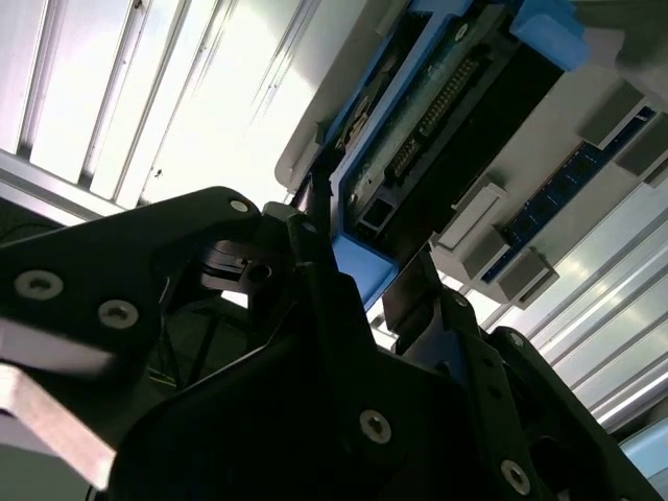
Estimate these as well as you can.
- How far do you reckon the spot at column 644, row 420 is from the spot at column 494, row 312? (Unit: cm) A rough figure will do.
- 20 centimetres
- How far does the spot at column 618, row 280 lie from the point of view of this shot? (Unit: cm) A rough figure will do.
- 32 centimetres
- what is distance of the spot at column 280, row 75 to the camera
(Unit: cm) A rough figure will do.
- 25 centimetres
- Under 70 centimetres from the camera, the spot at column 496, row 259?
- Yep
